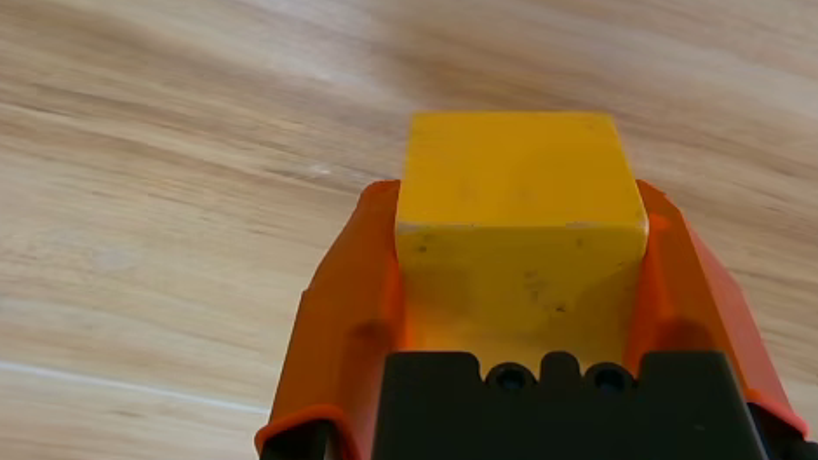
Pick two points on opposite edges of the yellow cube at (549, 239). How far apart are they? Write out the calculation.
Real size ≈ 4.1 cm
Edges: (395, 239), (648, 239)
Size in pixels = 648 − 395 = 253 px
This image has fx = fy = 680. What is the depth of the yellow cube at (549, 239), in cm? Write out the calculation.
Depth = focal length × real size ÷ size in pixels = 680 × 4.1 ÷ 253 = 11.0 cm
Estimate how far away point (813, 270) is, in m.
0.21
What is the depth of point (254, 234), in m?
0.19
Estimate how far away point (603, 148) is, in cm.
12.7
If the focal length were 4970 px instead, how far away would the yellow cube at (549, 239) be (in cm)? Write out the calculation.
Depth = focal length × real size ÷ size in pixels = 4970 × 4.1 ÷ 253 = 80.5 cm
